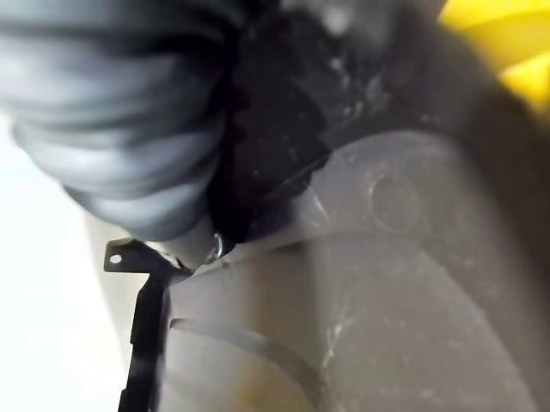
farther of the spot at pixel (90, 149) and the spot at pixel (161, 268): The spot at pixel (161, 268)
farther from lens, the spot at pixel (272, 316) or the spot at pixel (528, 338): The spot at pixel (272, 316)
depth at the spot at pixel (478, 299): 8.9 centimeters
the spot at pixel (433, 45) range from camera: 9.7 centimeters
